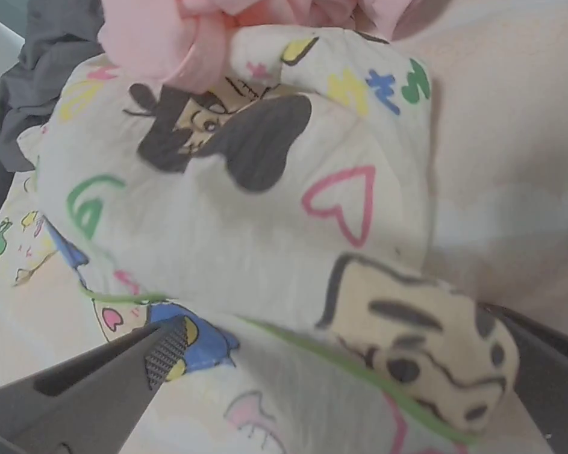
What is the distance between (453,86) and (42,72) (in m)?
0.25

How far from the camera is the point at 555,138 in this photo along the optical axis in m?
0.06

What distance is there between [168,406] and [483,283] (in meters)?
0.12

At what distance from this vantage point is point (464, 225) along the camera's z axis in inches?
2.93

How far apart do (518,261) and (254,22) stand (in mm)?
97

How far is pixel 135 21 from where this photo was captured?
0.244ft

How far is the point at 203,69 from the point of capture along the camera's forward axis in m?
0.08

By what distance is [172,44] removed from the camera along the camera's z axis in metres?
0.07

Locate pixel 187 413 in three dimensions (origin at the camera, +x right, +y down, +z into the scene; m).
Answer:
(-0.036, 0.069, 0.108)

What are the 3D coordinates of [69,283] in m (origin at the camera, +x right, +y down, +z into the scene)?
(-0.140, 0.041, 0.187)

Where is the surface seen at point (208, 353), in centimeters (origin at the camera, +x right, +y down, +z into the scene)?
(-2.6, 4.4, 10.7)

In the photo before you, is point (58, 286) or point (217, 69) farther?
point (58, 286)

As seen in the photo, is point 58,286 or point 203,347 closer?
point 203,347

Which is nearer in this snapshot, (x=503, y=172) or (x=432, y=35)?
(x=503, y=172)

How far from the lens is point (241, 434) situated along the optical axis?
0.10 m

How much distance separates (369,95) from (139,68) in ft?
0.22

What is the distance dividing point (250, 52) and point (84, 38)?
0.14 meters

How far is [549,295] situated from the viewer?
5.9 cm

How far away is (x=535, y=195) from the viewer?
0.213 feet

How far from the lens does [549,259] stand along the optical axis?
0.06 m

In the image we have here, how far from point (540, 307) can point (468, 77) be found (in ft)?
0.23

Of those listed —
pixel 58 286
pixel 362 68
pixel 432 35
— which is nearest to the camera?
pixel 362 68

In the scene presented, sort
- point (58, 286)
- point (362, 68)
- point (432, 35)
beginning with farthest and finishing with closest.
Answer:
1. point (58, 286)
2. point (432, 35)
3. point (362, 68)
